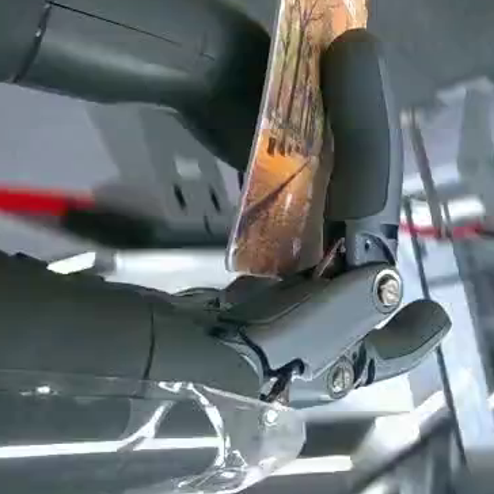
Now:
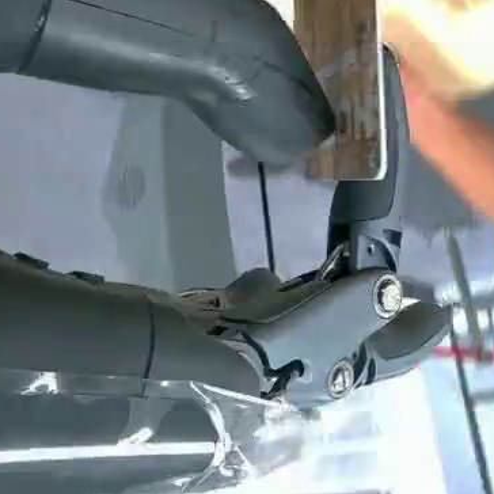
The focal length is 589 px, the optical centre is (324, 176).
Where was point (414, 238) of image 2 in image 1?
hidden
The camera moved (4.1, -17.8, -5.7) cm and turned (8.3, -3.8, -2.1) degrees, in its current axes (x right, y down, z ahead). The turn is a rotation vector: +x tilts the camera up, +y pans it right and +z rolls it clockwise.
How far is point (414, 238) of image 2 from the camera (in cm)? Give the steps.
Match in image 1: hidden, so can't triangulate
Depth ≈ 323.6 cm
